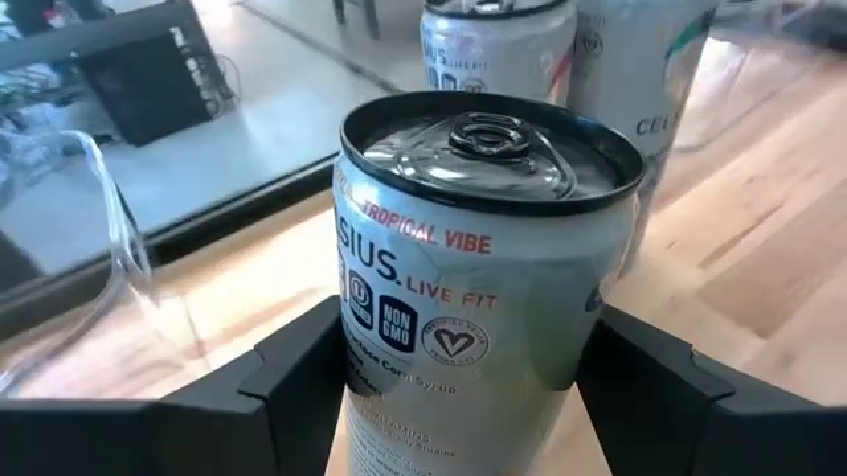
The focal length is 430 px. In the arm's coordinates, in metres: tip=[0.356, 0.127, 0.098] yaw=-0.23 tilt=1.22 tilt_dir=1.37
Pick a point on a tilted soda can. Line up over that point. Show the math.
Tilted soda can: at (483, 265)
Going straight down, the gripper lands at: (466, 316)
Error right in the image ≈ 0.002 m
Error up in the image ≈ -0.027 m (as if seen from straight overhead; perspective puts the point's pixel above the landing spot)
Image right, in the arm's axes = (cos(yaw), sin(yaw)) = (cos(-0.23), sin(-0.23)) = (0.974, -0.228)
Image up, in the arm's axes = (-sin(yaw), cos(yaw)) = (0.228, 0.974)
Move = error right × image right + error up × image up = 0.002 × (0.974, -0.228) + (-0.027) × (0.228, 0.974) = (-0.004, -0.027) m
Target = tip + move = (0.356, 0.127) + (-0.004, -0.027) = (0.352, 0.100) m
Length of the move = √((-0.004)² + (-0.027)²) = 0.027 m
Lined up to begin with (within 0.02 m)? 0.027 ≥ 0.02, so no
